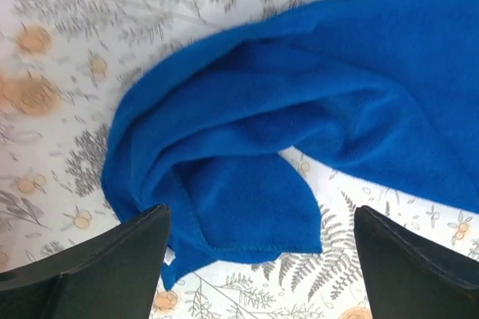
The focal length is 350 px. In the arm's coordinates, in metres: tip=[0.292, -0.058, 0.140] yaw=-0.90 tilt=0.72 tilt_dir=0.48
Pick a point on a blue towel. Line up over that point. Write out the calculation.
Blue towel: pixel (440, 92)
Going straight down, the gripper lands at: (239, 169)
Offset right in the picture ≈ 0.169 m
Offset up in the picture ≈ 0.057 m
Picture right, in the arm's axes = (cos(yaw), sin(yaw)) = (cos(-0.90), sin(-0.90)) = (0.622, -0.783)
Picture up, in the arm's axes = (-sin(yaw), cos(yaw)) = (0.783, 0.622)
Move = offset right * picture right + offset up * picture up = 0.169 * (0.622, -0.783) + 0.057 * (0.783, 0.622) = (0.150, -0.097) m
Goal = tip + move = (0.292, -0.058) + (0.150, -0.097) = (0.442, -0.155) m
Distance to move = sqrt(0.150^2 + (-0.097)^2) = 0.179 m
Already lined up (within 0.02 m)? 0.179 >= 0.02, so no
